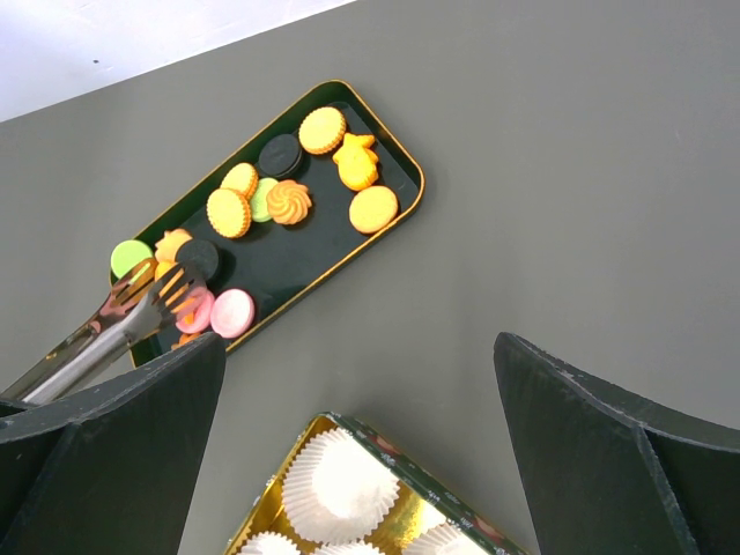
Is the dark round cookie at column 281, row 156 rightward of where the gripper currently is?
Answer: No.
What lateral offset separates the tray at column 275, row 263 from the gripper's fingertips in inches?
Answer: left by 3
